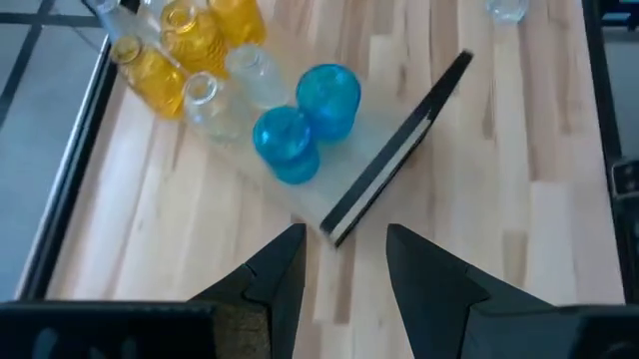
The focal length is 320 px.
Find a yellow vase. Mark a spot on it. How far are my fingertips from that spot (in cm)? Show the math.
Where the fingertips would meet: at (351, 238), depth ≈ 11.0 cm
Yellow vase: at (156, 79), depth ≈ 37.3 cm
Forward = object depth - fingertip depth = 37.3 - 11.0 = 26.3 cm
Right of the fingertips ≈ -20.2 cm
Down from the fingertips ≈ -13.9 cm
Straight-line distance = √(forward² + right² + down²) = √(26.3² + (-20.2)² + (-13.9)²) = 36.0 cm
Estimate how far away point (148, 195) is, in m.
0.461
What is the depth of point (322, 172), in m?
0.403
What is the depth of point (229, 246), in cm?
43.1
